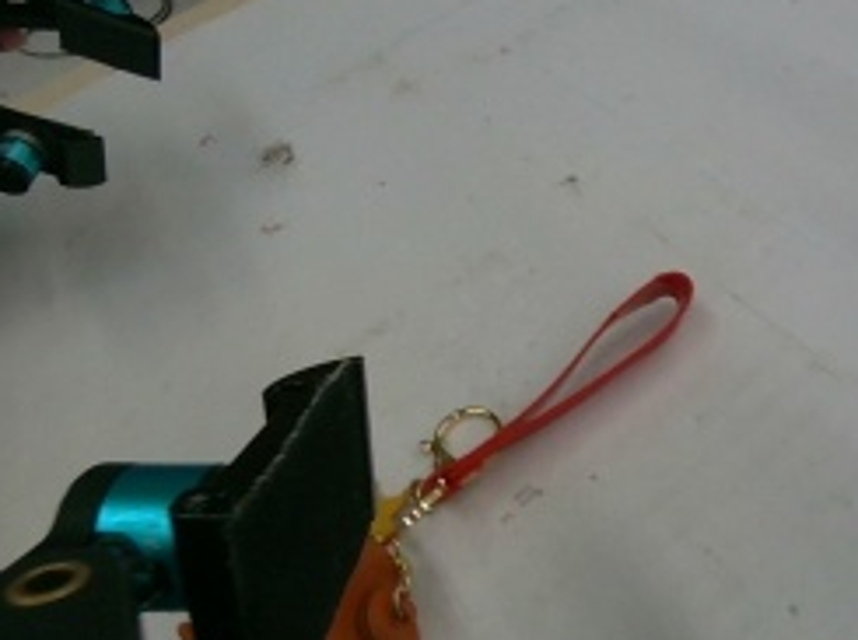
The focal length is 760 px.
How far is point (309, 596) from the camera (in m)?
0.08
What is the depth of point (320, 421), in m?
0.09
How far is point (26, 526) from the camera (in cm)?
26.9
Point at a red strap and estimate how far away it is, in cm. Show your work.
Position in the image: (670, 285)
Opposite edges: (454, 491), (689, 281)
Span in the image = sqrt((689 - 454)**2 + (491 - 281)**2) = 315 px
Real span ~ 10.7 cm
Distance from the camera = focal length * real span / span in the image = 760 * 10.7 / 315 = 25.8 cm
